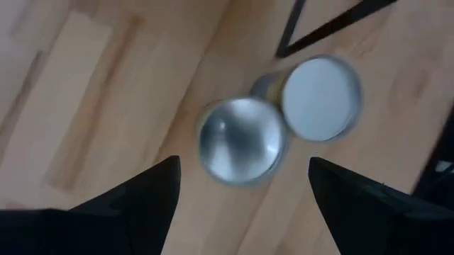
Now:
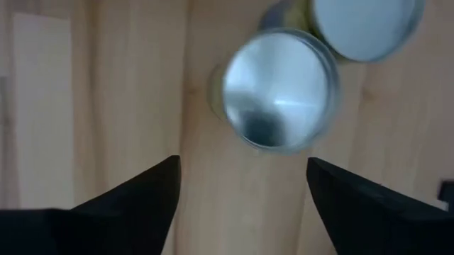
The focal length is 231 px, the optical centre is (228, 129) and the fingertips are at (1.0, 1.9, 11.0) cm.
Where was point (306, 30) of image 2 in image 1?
[275, 105]
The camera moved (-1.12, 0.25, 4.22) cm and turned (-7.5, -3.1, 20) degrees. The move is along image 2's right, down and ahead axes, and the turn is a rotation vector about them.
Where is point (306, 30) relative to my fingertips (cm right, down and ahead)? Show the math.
Same point in image 1: (275, 105)
Lens distortion: small
Corrected for the turn = (275, 105) rotated by (7.5, 3.1, -20) degrees = (272, 56)
Parallax in x = 272 - 306 = -34 px
Pixels from centre = 272 - 228 = 44 px
Depth = (focal length × move right - pixels from centre × move ahead) / parallax = (231 × (-1.12) - 44 × 4.22) / (-34) = (-258.72 - 185.68) / (-34) = -444.4 / (-34) = 13.1 cm
Right of the camera = (x - centre x) × depth / focal length = (306 - 228) × 13.1 / 231 = 4.4 cm
Down from the camera = (y - centre y) × depth / focal length = (30 - 129) × 13.1 / 231 = -5.6 cm
From the fingertips = (right, down, depth) - fingertips = (4.4, -5.6, 13.1) - (1.0, 1.9, 11.0) = (3.4, -7.5, 2.1) cm
Is that point where the fingertips would close? no
